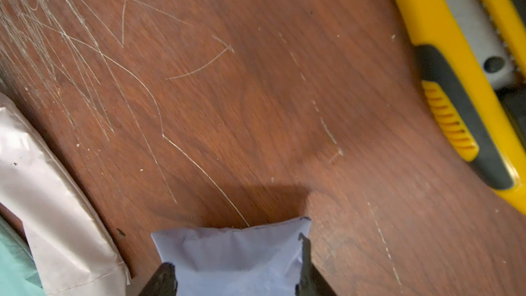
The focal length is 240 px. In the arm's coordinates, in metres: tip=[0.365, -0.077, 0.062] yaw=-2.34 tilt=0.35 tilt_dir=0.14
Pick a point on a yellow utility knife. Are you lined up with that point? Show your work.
Yellow utility knife: pixel (507, 113)
Going straight down, the gripper lands at: (267, 207)
Error right in the picture ≈ 0.087 m
Error up in the picture ≈ 0.061 m
Picture right, in the arm's axes = (cos(yaw), sin(yaw)) = (cos(-2.34), sin(-2.34)) = (-0.696, -0.718)
Picture up, in the arm's axes = (-sin(yaw), cos(yaw)) = (0.718, -0.696)
Move = error right × picture right + error up × picture up = 0.087 × (-0.696, -0.718) + 0.061 × (0.718, -0.696) = (-0.017, -0.105) m
Target = tip + move = (0.365, -0.077) + (-0.017, -0.105) = (0.348, -0.182) m
Distance to move = √((-0.017)² + (-0.105)²) = 0.106 m
Lined up (within 0.02 m)? 0.106 ≥ 0.02, so no
